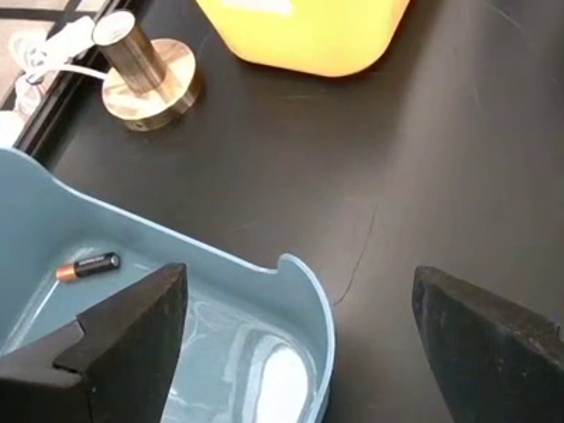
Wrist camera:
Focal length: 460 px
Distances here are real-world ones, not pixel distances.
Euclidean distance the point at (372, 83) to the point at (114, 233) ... 25.7 cm
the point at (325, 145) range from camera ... 39.4 cm
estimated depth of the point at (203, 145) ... 42.7 cm
